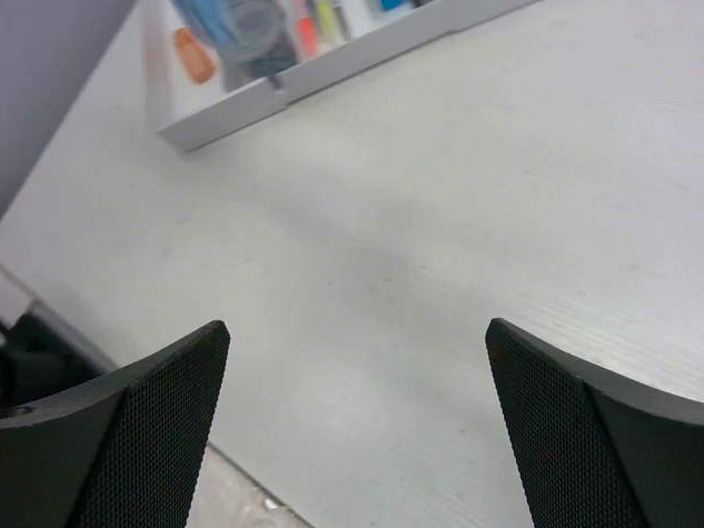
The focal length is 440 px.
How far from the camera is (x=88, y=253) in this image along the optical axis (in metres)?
0.472

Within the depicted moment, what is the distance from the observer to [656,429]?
2.52 inches

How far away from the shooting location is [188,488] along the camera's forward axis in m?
0.117

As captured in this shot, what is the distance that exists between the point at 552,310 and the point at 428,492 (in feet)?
0.496

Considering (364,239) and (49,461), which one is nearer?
(49,461)

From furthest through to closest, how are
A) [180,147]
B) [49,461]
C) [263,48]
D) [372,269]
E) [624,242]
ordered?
[180,147]
[263,48]
[372,269]
[624,242]
[49,461]

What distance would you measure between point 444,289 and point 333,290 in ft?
0.298

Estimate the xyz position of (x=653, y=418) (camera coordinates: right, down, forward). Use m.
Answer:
(0.048, 0.025, 0.068)

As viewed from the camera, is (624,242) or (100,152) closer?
(624,242)

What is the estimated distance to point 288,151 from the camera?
417mm

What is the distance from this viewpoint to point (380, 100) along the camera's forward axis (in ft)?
1.305

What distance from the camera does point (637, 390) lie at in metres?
0.085

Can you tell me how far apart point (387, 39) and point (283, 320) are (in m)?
0.261

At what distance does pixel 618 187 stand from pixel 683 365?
12.6 centimetres

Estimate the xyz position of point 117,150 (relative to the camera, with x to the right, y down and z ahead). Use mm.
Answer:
(-268, -129, 502)

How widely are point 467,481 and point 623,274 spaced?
6.90 inches

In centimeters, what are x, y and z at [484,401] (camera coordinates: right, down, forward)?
(9.1, 9.5, 29.7)

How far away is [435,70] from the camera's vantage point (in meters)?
0.387

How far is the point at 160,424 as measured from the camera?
10.2cm

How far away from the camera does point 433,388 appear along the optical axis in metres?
0.312

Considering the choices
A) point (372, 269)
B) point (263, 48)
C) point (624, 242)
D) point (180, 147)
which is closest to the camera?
point (624, 242)

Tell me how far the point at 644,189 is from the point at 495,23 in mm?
194

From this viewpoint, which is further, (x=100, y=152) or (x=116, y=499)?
(x=100, y=152)
